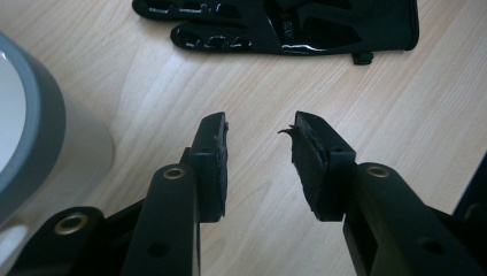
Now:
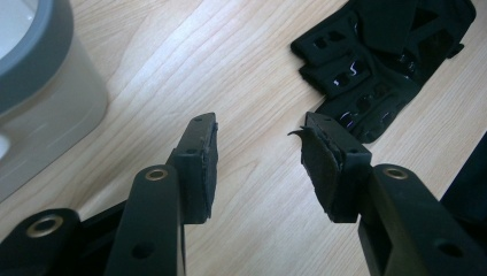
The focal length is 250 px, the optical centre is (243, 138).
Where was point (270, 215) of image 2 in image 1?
[289, 235]
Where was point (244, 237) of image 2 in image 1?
[266, 260]
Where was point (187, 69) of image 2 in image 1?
[186, 99]
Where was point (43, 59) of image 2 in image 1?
[43, 155]
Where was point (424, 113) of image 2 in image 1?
[436, 103]
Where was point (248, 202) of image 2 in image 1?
[266, 225]
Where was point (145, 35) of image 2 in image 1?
[139, 70]
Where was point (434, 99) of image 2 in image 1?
[446, 86]
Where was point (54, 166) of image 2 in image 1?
hidden
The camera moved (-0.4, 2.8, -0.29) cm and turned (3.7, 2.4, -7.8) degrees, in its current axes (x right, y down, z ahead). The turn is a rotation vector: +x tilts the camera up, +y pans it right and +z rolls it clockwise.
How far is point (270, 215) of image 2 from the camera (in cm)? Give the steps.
Match in image 1: (289, 235)
Lens distortion: small
With the camera's turn undone = (289, 235) rotated by (-3.7, -2.4, 7.8) degrees = (264, 258)
Shift in y = 258 − 215 = 43 px
Pixels from centre = 258 − 138 = 120 px
Depth = (focal length × move down − pixels from centre × move ahead) / shift = (250 × 2.8 − 120 × (-0.29)) / 43 = (700 − (-34.8)) / 43 = 734.8 / 43 = 17.1 cm
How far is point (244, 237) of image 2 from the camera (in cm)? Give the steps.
Match in image 1: (266, 260)
Lens distortion: small
With the camera's turn undone = (266, 260) rotated by (-3.7, -2.4, 7.8) degrees = (238, 282)
Shift in y = 282 − 237 = 45 px
Pixels from centre = 282 − 138 = 144 px
Depth = (focal length × move down − pixels from centre × move ahead) / shift = (250 × 2.8 − 144 × (-0.29)) / 45 = (700 − (-41.76)) / 45 = 741.76 / 45 = 16.5 cm
